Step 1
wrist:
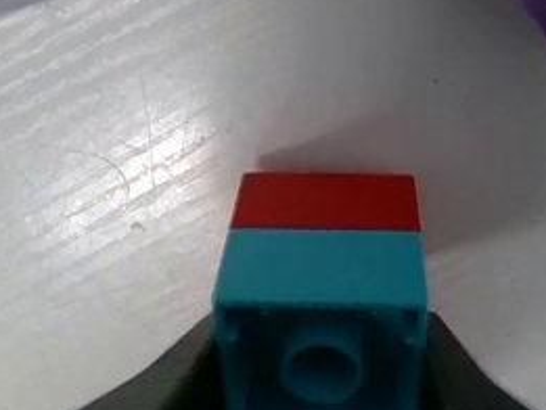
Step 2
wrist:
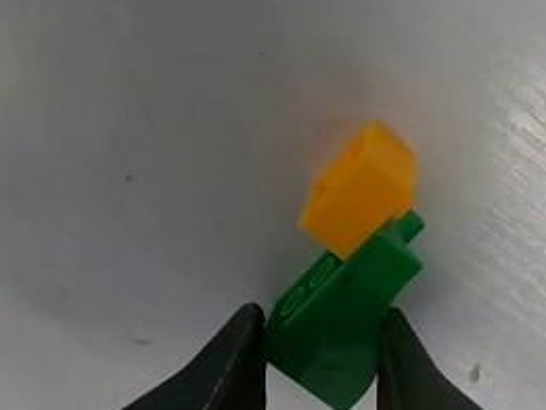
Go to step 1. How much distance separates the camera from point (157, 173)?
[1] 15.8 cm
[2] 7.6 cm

[1]

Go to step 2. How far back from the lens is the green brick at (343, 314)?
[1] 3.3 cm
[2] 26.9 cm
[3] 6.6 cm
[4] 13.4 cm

[4]

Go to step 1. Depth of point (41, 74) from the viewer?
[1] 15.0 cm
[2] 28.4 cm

[1]

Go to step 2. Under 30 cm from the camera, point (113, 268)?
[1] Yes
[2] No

[1]

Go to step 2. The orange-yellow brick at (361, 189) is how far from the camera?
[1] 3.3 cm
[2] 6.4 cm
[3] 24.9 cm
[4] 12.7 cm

[4]

